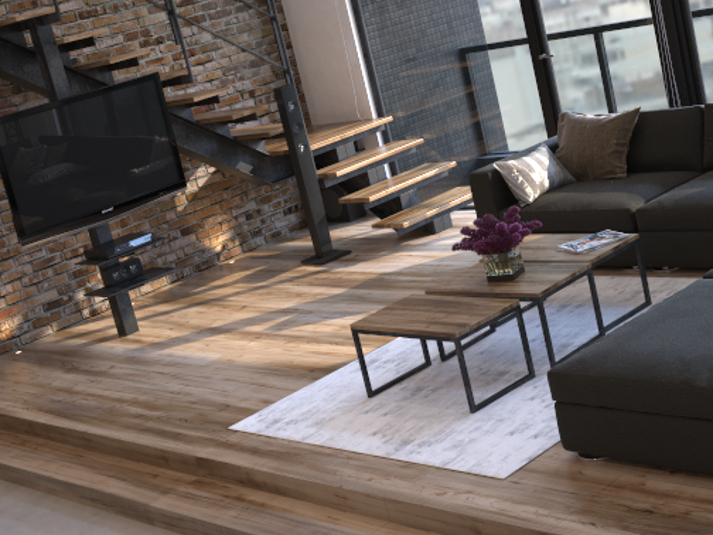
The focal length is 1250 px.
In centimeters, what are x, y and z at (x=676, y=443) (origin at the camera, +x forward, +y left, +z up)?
(410, -104, -57)

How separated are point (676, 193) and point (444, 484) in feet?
8.29

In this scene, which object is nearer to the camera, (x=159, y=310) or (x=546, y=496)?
(x=546, y=496)

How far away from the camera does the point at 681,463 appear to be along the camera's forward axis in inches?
162

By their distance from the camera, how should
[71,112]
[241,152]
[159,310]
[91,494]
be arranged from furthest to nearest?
[241,152] → [159,310] → [71,112] → [91,494]

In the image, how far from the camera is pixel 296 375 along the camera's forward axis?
244 inches

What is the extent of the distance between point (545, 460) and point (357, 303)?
283 cm

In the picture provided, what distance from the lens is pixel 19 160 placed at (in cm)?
711

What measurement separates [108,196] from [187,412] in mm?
1990

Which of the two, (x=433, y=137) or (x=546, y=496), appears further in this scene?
(x=433, y=137)

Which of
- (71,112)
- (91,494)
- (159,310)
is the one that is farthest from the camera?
(159,310)

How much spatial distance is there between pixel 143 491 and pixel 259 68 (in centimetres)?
364

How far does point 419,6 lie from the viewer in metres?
8.71

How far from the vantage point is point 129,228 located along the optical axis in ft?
28.6

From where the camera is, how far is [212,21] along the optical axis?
315 inches

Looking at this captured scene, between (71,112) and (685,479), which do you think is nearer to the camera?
(685,479)

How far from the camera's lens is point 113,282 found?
24.9 ft

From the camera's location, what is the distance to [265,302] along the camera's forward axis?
778cm

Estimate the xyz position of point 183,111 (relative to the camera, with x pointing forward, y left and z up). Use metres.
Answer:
(8.36, 1.16, 1.05)

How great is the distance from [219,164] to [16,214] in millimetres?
1871

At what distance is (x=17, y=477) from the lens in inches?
243

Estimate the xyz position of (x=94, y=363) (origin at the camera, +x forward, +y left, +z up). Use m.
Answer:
(7.34, 1.54, -0.56)

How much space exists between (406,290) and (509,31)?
2071 mm
